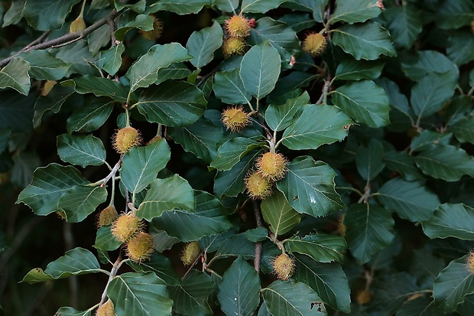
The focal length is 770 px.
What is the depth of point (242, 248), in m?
0.676
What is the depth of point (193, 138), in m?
0.676
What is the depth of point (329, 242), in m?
0.639
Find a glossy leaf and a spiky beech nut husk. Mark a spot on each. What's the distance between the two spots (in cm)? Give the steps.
Glossy leaf: pixel (66, 267), depth: about 60.9 cm
Spiky beech nut husk: pixel (125, 227), depth: about 58.8 cm
Difference across the image: about 6.0 cm
Depth difference = 60.9 - 58.8 = 2.1 cm
Straight-line distance = sqrt(difference across the image^2 + depth difference^2) = sqrt(6.0^2 + 2.1^2) = 6.4 cm
